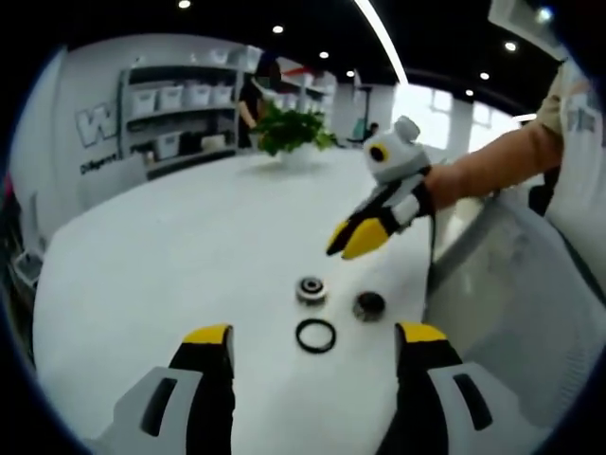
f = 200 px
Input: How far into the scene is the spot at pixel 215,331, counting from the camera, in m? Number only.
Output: 0.092
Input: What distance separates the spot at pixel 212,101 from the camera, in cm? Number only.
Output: 170.0
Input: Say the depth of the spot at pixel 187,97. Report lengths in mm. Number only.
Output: 1435
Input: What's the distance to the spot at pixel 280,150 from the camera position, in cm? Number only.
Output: 83.4
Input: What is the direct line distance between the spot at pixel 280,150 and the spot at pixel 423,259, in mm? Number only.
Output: 732
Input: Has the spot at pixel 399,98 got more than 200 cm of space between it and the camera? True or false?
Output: True
